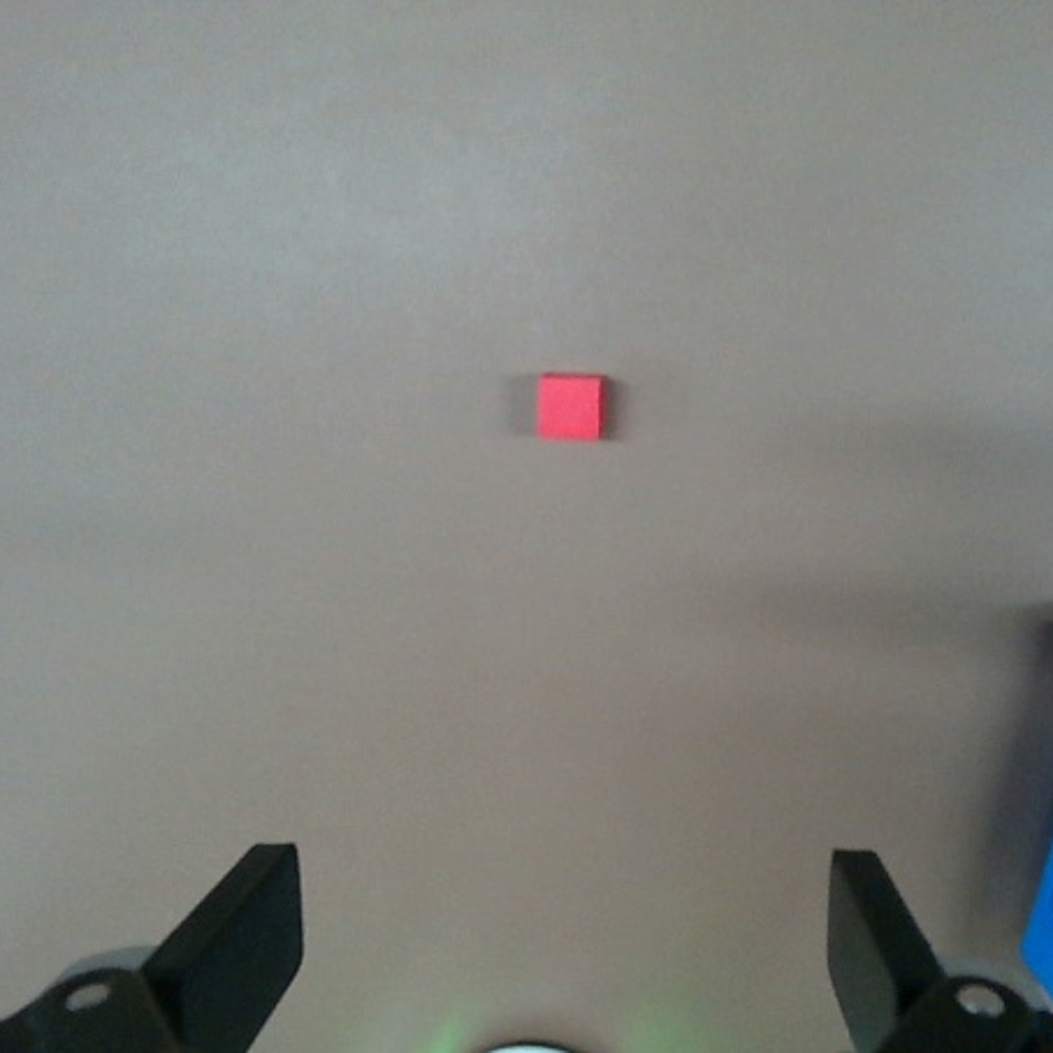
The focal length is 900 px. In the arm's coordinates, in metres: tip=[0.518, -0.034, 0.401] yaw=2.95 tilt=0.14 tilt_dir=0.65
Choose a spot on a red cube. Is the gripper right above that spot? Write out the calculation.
Red cube: pixel (569, 404)
Going straight down, the gripper lands at: (666, 548)
Offset right in the image: about -0.052 m
Offset up in the image: about 0.086 m
Image right, in the arm's axes = (cos(yaw), sin(yaw)) = (cos(2.95), sin(2.95)) = (-0.982, 0.190)
Image up, in the arm's axes = (-sin(yaw), cos(yaw)) = (-0.190, -0.982)
Move = offset right * image right + offset up * image up = -0.052 * (-0.982, 0.190) + 0.086 * (-0.190, -0.982) = (0.035, -0.094) m
New position = tip + move = (0.518, -0.034) + (0.035, -0.094) = (0.553, -0.128) m
Distance to move = sqrt(0.035^2 + (-0.094)^2) = 0.100 m
Lined up (within 0.02 m)? 0.100 >= 0.02, so no
